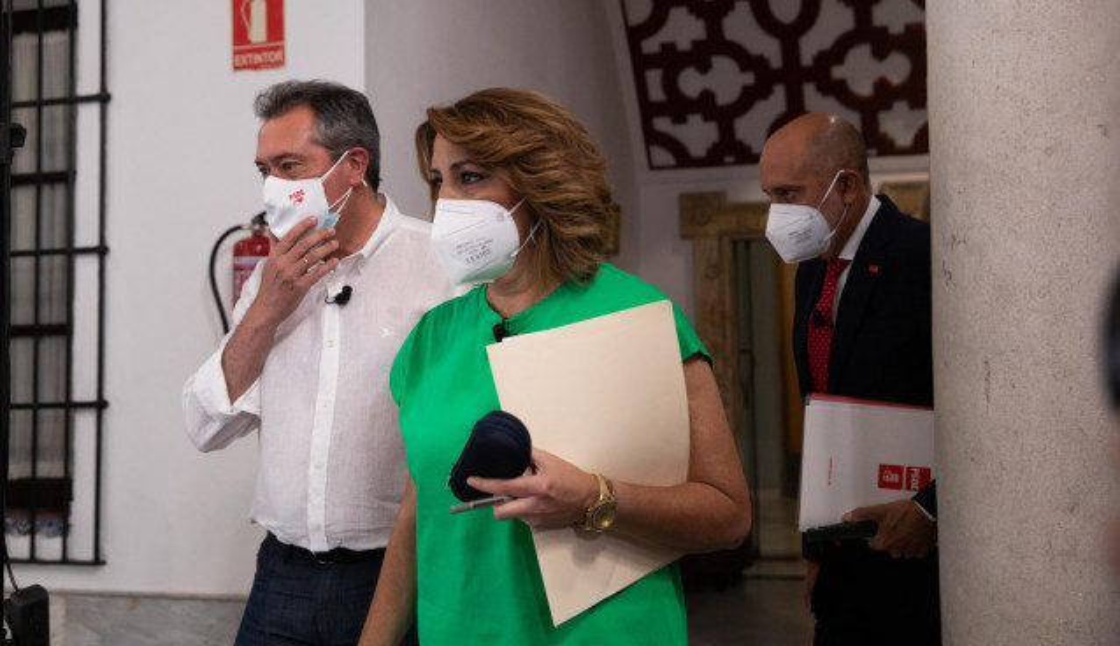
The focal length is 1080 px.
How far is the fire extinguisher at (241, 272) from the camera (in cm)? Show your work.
Edges: (263, 212), (225, 335)
Real size ≈ 36.5 cm
Size in pixels = √((263 − 225)² + (335 − 212)²) = 129 px
Distance = focal length × real size / size in pixels = 1080 × 36.5 / 129 = 305.6 cm
